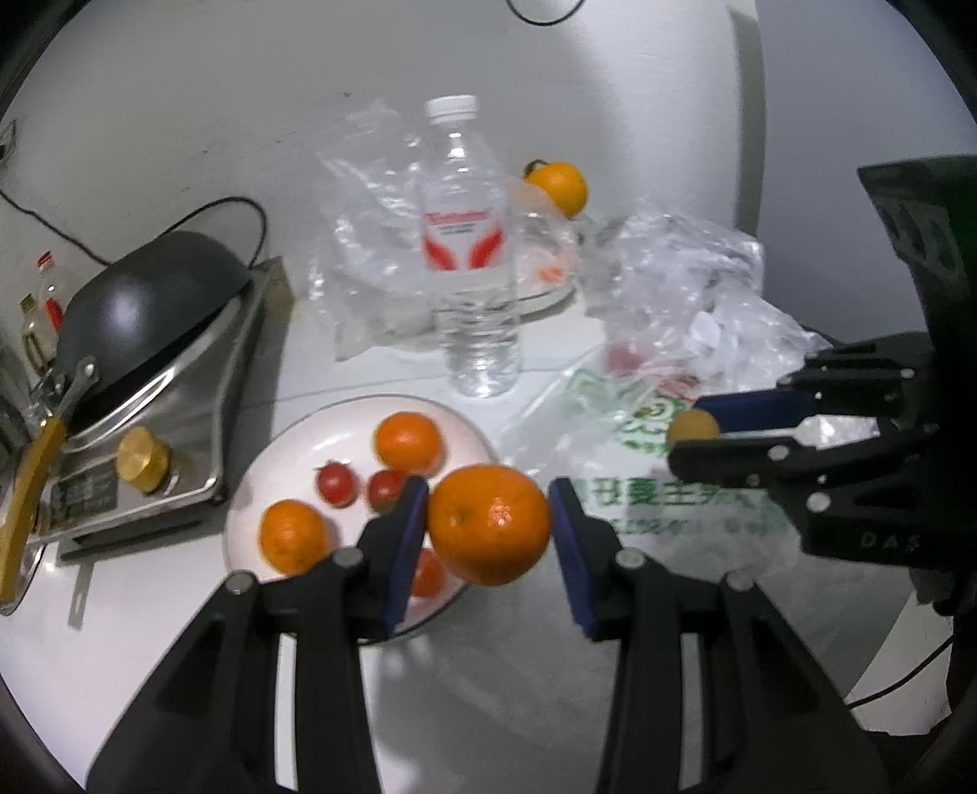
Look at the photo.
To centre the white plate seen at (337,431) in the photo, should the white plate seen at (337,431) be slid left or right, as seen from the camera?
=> Right
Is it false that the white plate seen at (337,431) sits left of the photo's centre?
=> No
